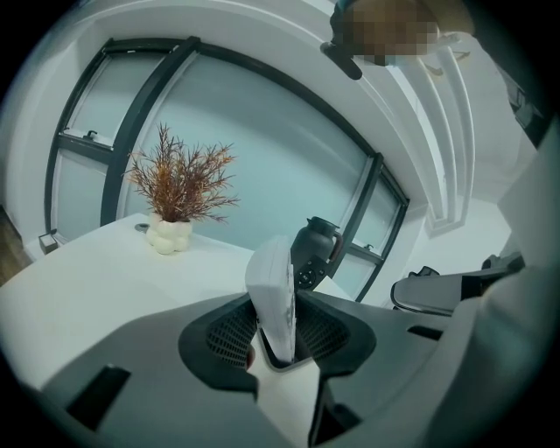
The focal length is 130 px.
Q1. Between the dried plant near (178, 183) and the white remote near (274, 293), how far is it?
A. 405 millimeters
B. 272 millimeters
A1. B

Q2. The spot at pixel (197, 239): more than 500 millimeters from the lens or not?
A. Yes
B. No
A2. B

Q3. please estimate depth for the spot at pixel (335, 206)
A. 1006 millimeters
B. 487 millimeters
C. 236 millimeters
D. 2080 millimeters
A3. A

